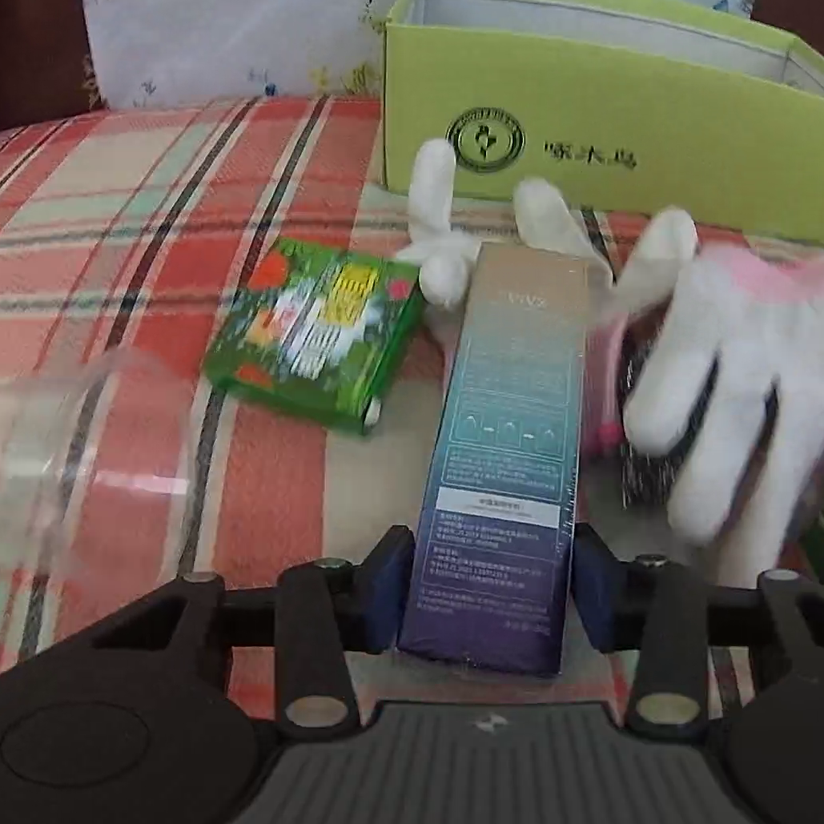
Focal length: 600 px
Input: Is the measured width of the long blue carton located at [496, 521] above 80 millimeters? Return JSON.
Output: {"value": false}
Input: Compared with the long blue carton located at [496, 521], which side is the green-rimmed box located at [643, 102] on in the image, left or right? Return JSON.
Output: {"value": "right"}
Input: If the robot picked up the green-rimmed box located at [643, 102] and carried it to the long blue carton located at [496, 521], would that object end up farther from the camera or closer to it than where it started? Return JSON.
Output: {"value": "closer"}
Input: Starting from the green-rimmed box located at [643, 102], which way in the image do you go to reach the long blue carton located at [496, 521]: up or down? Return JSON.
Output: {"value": "down"}
